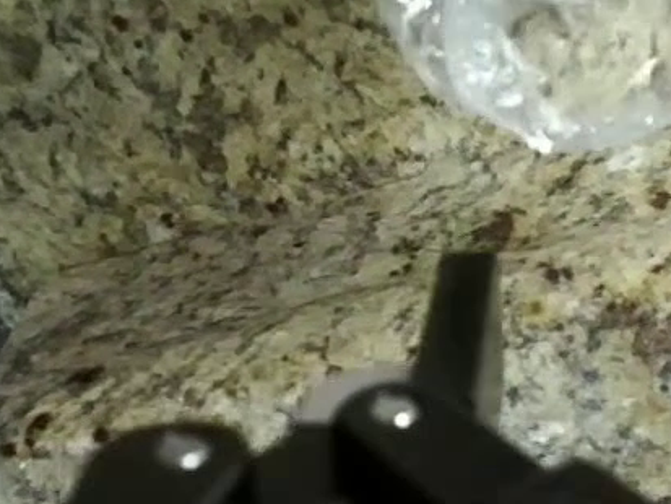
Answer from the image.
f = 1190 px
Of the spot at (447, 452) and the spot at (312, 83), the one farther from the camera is the spot at (312, 83).
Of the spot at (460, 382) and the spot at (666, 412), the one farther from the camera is the spot at (666, 412).
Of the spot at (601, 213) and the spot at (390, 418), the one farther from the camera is the spot at (601, 213).
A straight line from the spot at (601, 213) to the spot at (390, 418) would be 260 mm long.
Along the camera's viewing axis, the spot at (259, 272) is 414 mm out.
